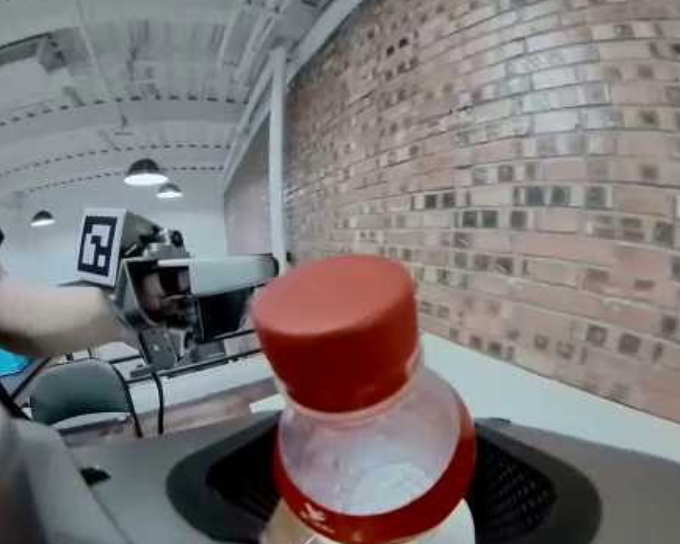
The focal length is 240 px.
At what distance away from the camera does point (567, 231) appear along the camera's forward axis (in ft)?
1.265

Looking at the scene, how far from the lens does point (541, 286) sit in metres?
0.448

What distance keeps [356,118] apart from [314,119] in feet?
1.629

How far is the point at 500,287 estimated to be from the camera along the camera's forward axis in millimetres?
544

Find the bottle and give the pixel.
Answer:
(365, 428)

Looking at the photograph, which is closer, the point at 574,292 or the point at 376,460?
the point at 376,460

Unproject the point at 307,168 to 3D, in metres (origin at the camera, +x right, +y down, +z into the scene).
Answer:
(-0.218, -0.675, 1.513)

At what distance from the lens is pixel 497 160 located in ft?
1.693

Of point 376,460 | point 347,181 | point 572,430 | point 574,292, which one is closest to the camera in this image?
point 376,460

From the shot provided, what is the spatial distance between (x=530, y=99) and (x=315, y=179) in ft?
3.889

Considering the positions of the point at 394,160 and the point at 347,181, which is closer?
the point at 394,160

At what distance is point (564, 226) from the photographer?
1.282 ft

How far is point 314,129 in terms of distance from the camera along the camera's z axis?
139.7cm

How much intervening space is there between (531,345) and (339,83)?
4.754 feet

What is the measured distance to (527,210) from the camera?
0.466 meters

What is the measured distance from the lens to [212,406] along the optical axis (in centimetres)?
163.6

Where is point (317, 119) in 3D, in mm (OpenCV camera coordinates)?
(-158, -929, 1349)

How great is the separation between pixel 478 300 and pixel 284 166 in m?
1.833
